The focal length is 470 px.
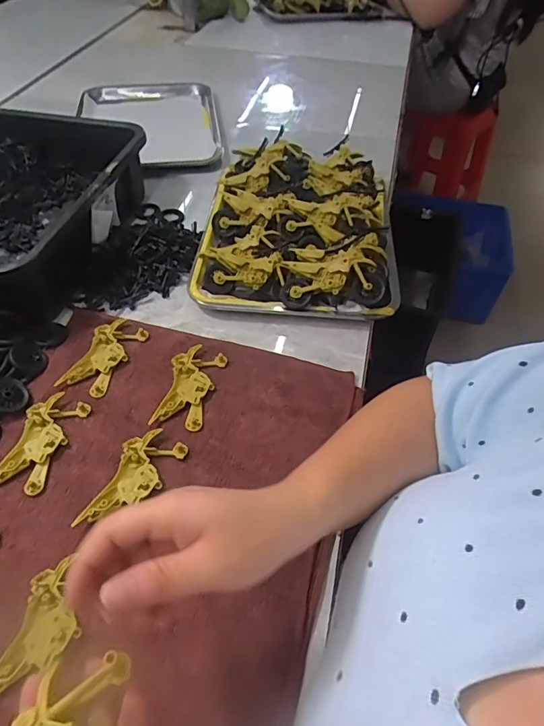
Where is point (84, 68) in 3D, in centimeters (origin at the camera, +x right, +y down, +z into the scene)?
(-45.5, -71.5, 114.3)

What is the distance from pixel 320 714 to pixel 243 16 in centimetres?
167.9

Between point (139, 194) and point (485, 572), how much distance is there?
0.69 m

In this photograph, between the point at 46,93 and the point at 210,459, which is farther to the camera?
the point at 46,93

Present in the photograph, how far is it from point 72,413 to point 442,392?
34.8cm

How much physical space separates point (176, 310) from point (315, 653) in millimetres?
409

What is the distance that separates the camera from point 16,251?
648 mm

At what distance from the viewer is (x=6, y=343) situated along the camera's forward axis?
0.51m

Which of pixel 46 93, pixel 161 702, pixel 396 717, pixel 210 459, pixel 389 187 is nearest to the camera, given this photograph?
pixel 396 717

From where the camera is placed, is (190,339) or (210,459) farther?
(190,339)

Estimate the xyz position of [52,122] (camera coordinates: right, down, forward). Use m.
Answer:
(-0.337, -0.368, 0.721)

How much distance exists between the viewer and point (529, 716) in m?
0.18

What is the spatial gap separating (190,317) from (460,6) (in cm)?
140.9

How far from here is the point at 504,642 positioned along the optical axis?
204 mm

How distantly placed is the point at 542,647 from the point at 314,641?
15.4cm

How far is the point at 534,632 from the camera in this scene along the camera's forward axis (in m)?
0.20

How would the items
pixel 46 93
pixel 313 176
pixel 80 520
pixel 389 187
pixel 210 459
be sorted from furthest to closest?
pixel 46 93 → pixel 389 187 → pixel 313 176 → pixel 210 459 → pixel 80 520

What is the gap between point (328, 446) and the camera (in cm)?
34.5

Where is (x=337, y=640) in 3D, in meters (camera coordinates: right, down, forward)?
(0.039, 0.166, 0.282)

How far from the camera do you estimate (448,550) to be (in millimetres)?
255

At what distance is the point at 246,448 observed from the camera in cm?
45.6

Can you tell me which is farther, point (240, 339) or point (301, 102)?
point (301, 102)

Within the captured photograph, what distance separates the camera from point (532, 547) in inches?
8.59
